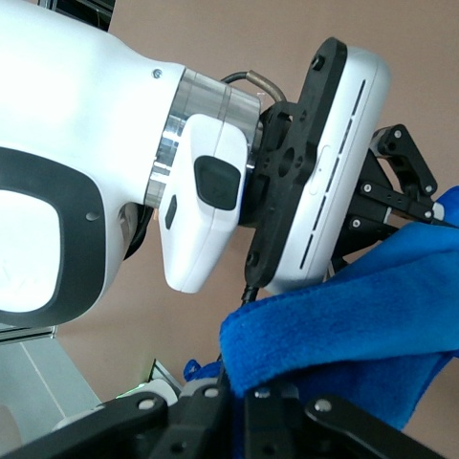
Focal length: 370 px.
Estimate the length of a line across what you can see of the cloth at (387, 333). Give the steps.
True size ≈ 7.0 cm
Opposite edges: (349, 266), (422, 394)
Size in pixels = √((422 - 349)² + (394 - 266)²) = 147 px
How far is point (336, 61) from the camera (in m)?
0.164
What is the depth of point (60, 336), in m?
1.242
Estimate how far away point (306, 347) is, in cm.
14.2
